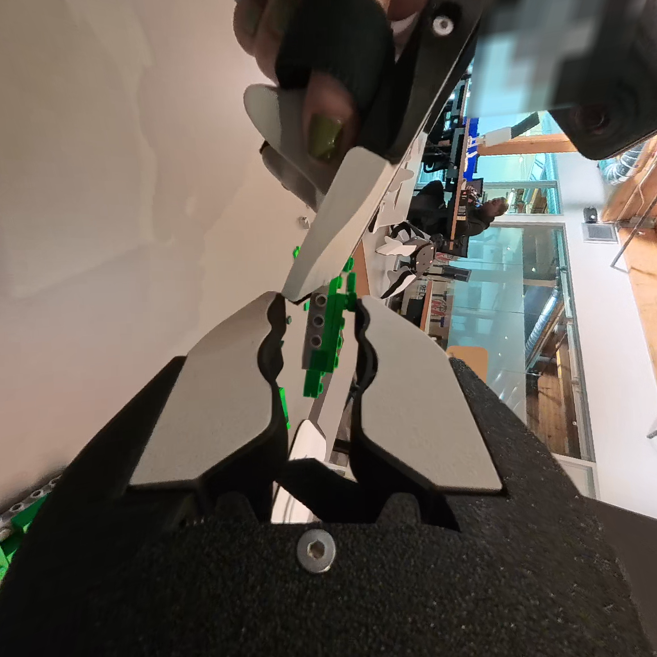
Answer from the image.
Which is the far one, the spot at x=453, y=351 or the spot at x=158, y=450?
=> the spot at x=453, y=351
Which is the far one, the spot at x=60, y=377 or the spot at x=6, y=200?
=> the spot at x=60, y=377
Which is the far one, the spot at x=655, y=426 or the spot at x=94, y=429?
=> the spot at x=655, y=426
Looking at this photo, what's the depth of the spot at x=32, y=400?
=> approximately 6.0 inches
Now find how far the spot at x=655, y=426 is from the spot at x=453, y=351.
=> approximately 118.4 inches
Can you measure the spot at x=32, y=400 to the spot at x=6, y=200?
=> approximately 3.5 inches
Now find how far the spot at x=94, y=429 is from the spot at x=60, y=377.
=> approximately 1.5 inches
